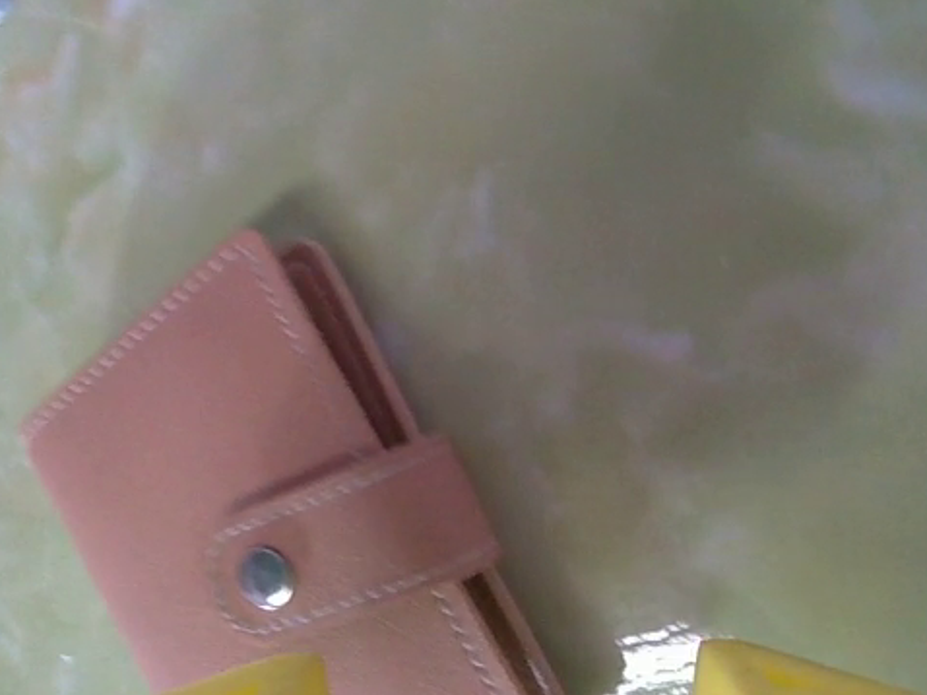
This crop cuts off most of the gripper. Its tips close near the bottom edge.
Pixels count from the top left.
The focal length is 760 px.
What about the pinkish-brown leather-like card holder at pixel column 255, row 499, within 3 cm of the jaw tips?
No.
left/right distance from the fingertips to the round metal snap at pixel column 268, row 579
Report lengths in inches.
Should be 1.5 in to the left.
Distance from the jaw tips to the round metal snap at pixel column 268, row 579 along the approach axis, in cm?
Roughly 2.6 cm.
